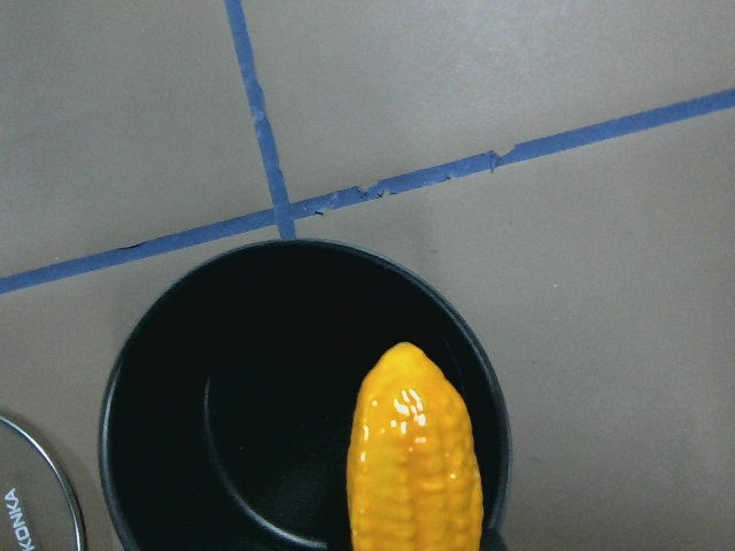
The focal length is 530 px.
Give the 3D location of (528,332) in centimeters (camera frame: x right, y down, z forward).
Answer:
(9.0, 3.3, 30.0)

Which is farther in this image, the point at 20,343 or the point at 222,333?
the point at 20,343

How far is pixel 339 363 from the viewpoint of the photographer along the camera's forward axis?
30.5 centimetres

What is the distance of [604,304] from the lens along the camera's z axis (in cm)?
29.6

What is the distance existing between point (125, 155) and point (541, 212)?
0.254 metres

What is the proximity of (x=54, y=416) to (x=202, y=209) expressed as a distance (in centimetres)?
15.7

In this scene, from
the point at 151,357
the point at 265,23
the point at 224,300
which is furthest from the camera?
the point at 265,23

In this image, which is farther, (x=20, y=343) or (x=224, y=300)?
(x=20, y=343)

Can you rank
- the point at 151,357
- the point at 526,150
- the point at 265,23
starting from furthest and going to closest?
1. the point at 265,23
2. the point at 526,150
3. the point at 151,357

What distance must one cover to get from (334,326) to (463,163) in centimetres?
12.0

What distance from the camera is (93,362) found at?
12.81 inches

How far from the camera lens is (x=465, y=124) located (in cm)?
30.9

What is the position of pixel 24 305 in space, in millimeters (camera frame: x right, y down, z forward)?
(-216, 20, 332)

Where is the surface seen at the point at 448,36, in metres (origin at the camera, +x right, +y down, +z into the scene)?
(0.047, -0.140, 0.313)

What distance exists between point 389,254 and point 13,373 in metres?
0.247

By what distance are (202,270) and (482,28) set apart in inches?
8.35

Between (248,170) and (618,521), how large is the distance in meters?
0.290

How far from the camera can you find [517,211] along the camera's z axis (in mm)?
304

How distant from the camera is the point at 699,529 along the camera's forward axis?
28.5cm

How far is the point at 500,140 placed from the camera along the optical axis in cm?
30.6

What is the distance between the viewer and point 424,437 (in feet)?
0.495

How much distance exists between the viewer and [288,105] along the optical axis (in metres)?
0.321

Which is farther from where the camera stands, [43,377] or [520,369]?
[43,377]
